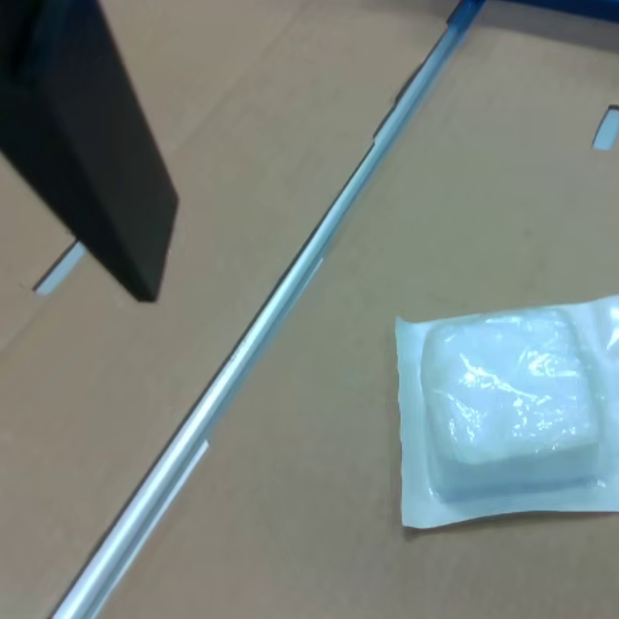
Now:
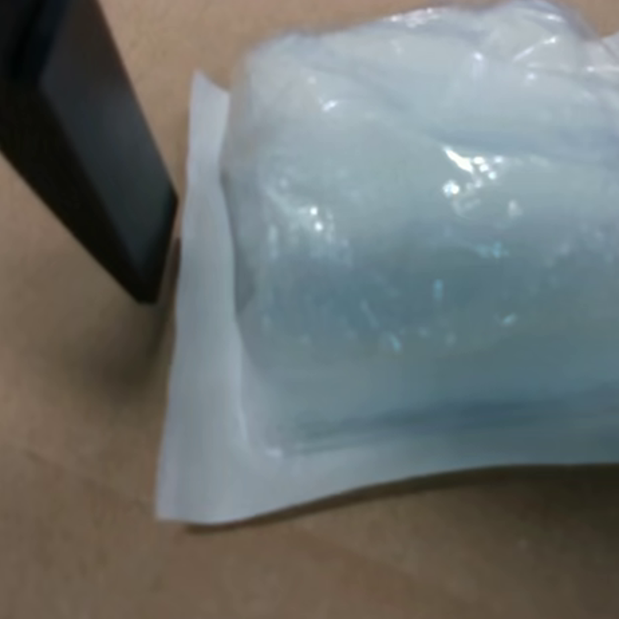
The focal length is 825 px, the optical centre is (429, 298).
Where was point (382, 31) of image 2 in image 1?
[490, 329]
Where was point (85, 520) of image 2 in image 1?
[373, 526]
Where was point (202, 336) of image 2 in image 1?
[412, 450]
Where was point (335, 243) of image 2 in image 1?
[475, 428]
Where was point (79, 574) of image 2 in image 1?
[374, 547]
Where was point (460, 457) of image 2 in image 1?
[520, 507]
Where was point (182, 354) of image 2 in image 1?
[404, 457]
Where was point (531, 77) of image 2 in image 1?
[550, 357]
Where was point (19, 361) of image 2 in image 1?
[335, 457]
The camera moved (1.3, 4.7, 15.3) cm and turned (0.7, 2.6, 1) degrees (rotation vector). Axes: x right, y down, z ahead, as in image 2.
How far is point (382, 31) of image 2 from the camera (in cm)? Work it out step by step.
In image 1: (490, 329)
Lens distortion: small
With the camera's turn undone = (490, 329) rotated by (-0.7, -2.6, -1) degrees = (453, 338)
Parallax in y = 338 - 31 = 307 px
Pixels from centre = 338 - 298 = 40 px
Depth = (focal length × move down - pixels from centre × move ahead) / parallax = (825 × 4.7 - 40 × 15.3) / 307 = (3877.5 - 612) / 307 = 3265.5 / 307 = 10.6 cm
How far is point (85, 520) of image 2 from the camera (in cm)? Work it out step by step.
In image 1: (373, 526)
Lens distortion: small
With the camera's turn undone = (373, 526) rotated by (-0.7, -2.6, -1) degrees = (339, 539)
Parallax in x = 339 - 85 = 254 px
Pixels from centre = 339 - 429 = -90 px
Depth = (focal length × move right - pixels from centre × move ahead) / parallax = (825 × 1.3 - (-90) × 15.3) / 254 = (1072.5 - (-1377)) / 254 = 2449.5 / 254 = 9.6 cm
